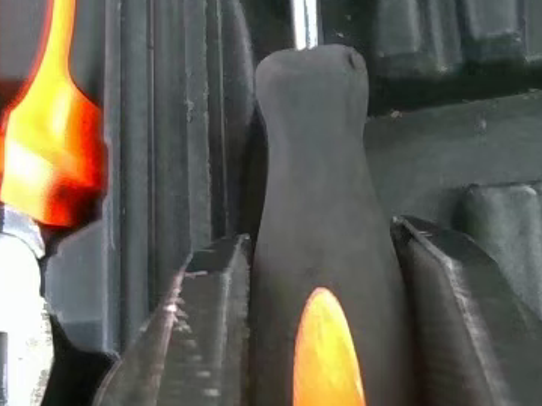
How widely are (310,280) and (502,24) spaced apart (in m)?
0.062

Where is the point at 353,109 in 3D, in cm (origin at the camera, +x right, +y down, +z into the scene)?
(1.2, -1.3, 8.6)

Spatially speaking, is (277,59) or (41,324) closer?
(277,59)

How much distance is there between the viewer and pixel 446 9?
0.110 meters

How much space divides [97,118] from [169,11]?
25 mm

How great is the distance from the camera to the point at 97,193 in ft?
0.384

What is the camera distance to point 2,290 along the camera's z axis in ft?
0.380

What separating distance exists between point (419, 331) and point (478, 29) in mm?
60

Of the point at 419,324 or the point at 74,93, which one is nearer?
the point at 419,324

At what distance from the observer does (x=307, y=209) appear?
0.259ft

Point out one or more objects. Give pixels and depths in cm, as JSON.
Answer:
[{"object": "orange oval inlay", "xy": [321, 354], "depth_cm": 7.3}]

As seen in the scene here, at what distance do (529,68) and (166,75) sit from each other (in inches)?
2.59

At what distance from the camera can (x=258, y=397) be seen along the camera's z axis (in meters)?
0.073

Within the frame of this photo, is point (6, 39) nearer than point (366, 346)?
No

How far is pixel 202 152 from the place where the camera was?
0.108 m

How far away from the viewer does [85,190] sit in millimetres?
117

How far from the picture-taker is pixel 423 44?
4.33 inches

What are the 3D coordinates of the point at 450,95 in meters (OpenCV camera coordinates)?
(0.033, -0.020, 0.112)
